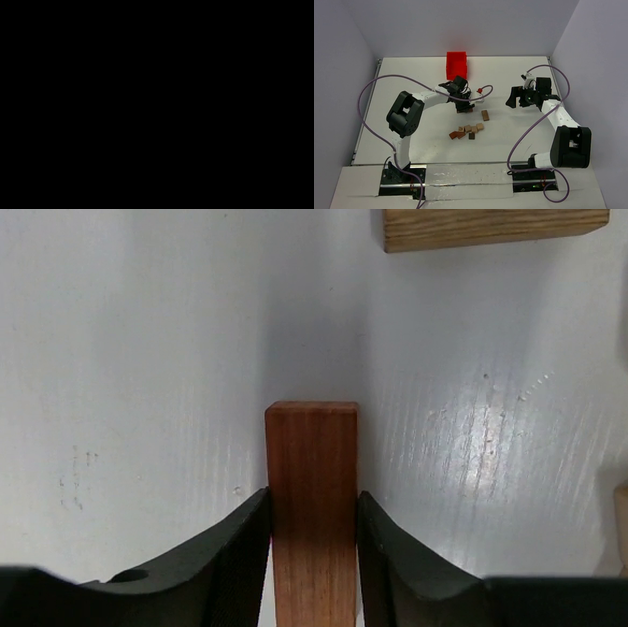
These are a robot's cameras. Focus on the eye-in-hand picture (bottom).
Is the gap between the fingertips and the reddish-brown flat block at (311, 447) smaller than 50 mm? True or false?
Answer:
True.
